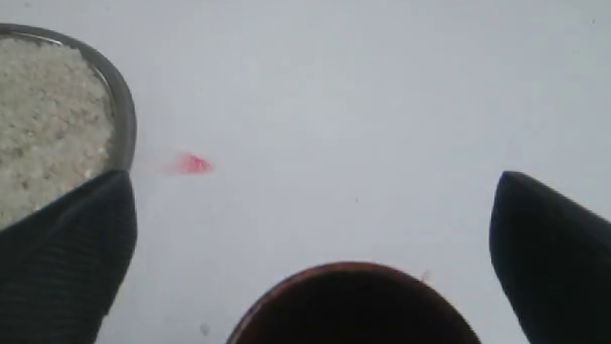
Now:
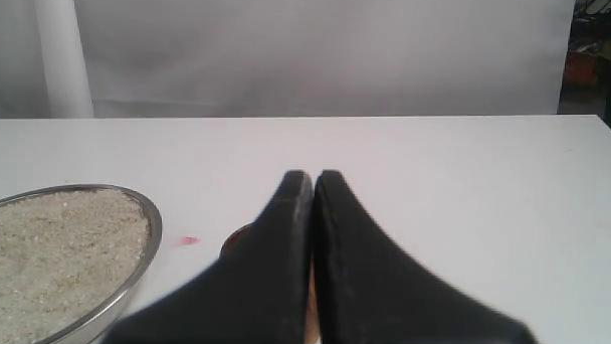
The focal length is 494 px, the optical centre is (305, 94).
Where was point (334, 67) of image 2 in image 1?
out of view
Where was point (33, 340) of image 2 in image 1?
out of view
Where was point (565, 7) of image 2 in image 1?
out of view
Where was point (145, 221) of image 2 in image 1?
[108, 129]
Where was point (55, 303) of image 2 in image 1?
out of view
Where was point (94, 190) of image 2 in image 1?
[38, 42]
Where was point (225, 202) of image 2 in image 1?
[270, 91]
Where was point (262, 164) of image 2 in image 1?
[340, 24]
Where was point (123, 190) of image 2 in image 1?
[83, 51]
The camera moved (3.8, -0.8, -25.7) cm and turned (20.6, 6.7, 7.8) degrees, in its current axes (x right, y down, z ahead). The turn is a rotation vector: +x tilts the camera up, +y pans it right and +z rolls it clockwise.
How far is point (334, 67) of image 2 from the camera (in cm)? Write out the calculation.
Match in image 1: out of view, so can't triangulate
Estimated depth ~ 80.5 cm
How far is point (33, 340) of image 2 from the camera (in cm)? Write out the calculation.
Match in image 1: out of view, so can't triangulate
Estimated depth ~ 33.0 cm
